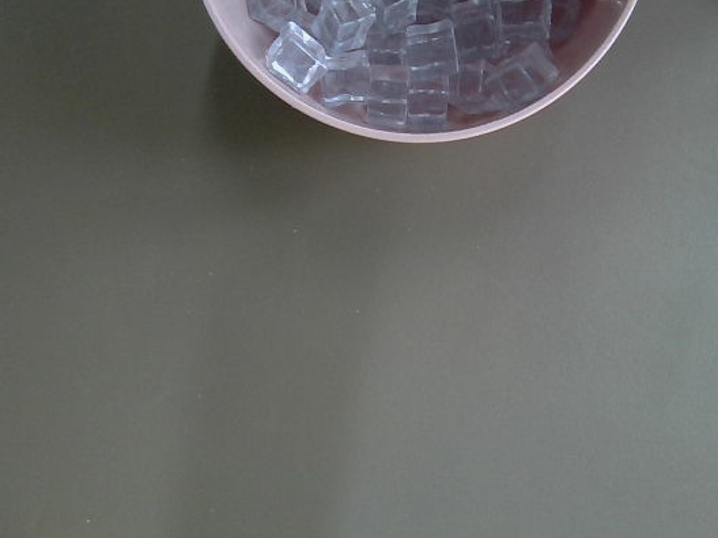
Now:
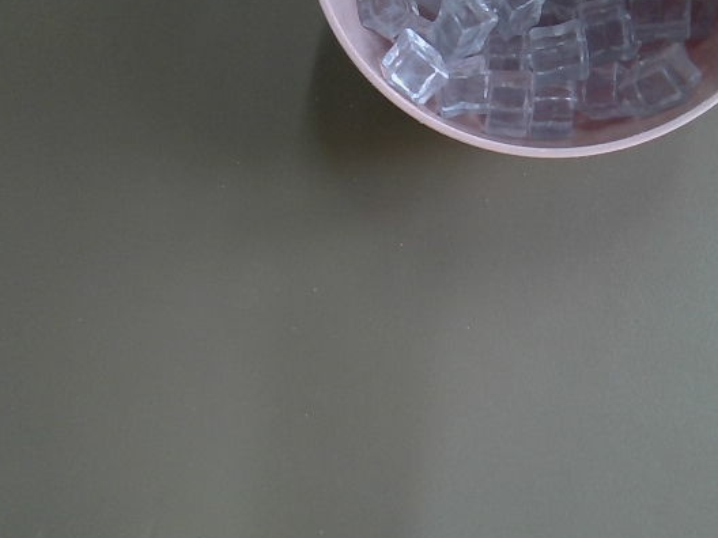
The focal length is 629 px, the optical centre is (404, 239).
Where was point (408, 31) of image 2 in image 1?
[290, 25]
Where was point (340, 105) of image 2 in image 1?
[238, 95]
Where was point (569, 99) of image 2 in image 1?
[442, 93]
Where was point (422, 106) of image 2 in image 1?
[304, 96]
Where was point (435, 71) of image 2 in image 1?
[316, 63]
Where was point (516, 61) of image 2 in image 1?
[394, 56]
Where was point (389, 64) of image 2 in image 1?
[273, 55]
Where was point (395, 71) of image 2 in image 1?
[277, 62]
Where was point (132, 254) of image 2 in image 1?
[29, 237]
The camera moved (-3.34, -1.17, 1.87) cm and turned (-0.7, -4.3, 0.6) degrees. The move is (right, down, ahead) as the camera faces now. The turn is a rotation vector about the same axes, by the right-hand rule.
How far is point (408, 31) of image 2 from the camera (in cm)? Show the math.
Same point in image 1: (290, 25)
Lens distortion: small
Without the rotation = (290, 25) rotated by (0.7, 4.3, -0.6) degrees = (336, 20)
Disparity in x = 336 - 408 = -72 px
Pixels from centre = 336 - 404 = -68 px
Depth = (focal length * move right - pixels from centre * move ahead) / disparity = (629 * (-3.34) - (-68) * 1.87) / (-72) = (-2100.86 - (-127.16)) / (-72) = -1973.7 / (-72) = 27.4 cm
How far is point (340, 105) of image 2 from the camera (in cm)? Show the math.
Same point in image 1: (238, 95)
Lens distortion: small
Without the rotation = (238, 95) rotated by (0.7, 4.3, -0.6) degrees = (286, 91)
Disparity in x = 286 - 340 = -54 px
Pixels from centre = 286 - 404 = -118 px
Depth = (focal length * move right - pixels from centre * move ahead) / disparity = (629 * (-3.34) - (-118) * 1.87) / (-54) = (-2100.86 - (-220.66)) / (-54) = -1880.2 / (-54) = 34.8 cm
